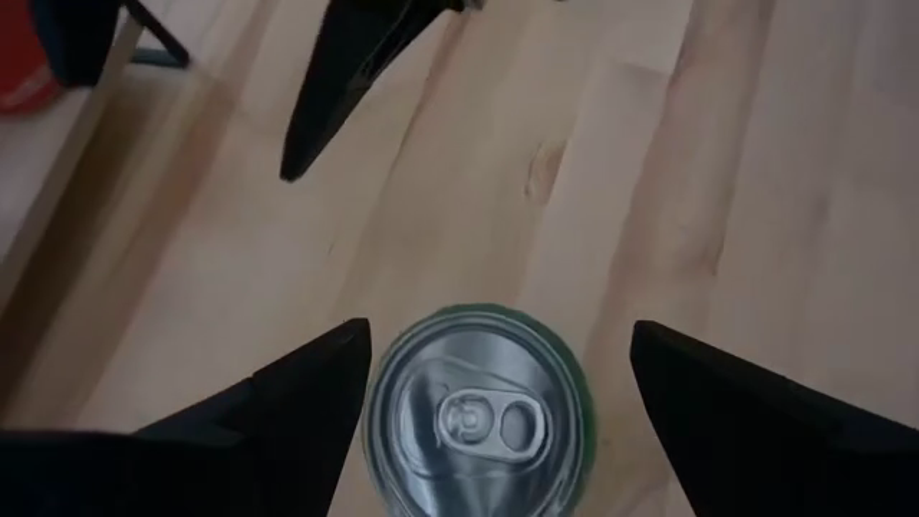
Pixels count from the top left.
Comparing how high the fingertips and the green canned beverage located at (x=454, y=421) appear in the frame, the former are higher.
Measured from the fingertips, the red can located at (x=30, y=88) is 28.5 centimeters away.
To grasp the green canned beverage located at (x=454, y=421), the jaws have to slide left.
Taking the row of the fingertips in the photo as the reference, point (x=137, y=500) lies below it.
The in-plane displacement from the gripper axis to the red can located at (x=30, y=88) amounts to 23.2 centimeters to the left and 5.9 centimeters up.
